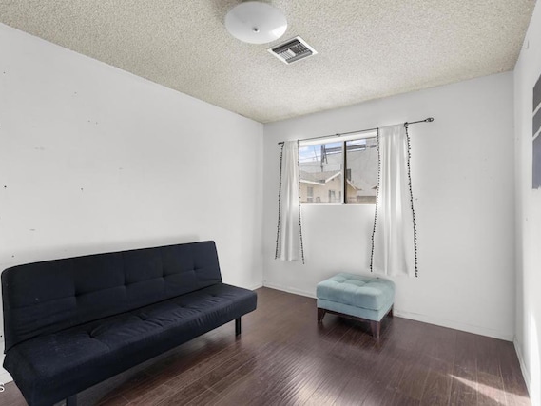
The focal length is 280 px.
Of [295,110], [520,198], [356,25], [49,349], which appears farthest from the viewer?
[295,110]

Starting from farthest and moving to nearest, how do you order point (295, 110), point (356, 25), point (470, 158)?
1. point (295, 110)
2. point (470, 158)
3. point (356, 25)

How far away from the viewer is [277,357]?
232 cm

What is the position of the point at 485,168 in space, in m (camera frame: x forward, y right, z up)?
(2.73, 2.06, 0.33)

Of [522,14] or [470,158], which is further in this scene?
[470,158]

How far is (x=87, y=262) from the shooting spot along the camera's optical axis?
2169 mm

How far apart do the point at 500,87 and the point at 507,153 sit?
0.62 m

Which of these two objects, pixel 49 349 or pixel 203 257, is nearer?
pixel 49 349

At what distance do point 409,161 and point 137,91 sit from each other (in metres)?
2.90

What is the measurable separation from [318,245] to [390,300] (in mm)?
1146

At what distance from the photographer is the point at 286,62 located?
8.10 feet

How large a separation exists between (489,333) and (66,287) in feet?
12.0

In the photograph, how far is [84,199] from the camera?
236cm

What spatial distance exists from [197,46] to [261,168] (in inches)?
90.7

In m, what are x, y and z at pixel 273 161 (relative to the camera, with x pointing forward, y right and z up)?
(4.28, 0.04, 0.63)

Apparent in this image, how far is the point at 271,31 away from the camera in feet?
6.12

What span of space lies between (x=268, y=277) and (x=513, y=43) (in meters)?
3.68

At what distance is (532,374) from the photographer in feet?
5.90

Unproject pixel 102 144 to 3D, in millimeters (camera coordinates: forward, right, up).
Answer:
(2489, -1490, 521)

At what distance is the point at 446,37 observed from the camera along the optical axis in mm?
2092

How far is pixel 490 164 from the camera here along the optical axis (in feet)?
8.89

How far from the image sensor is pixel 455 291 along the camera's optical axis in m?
2.86

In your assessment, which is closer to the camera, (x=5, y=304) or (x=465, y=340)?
(x=5, y=304)
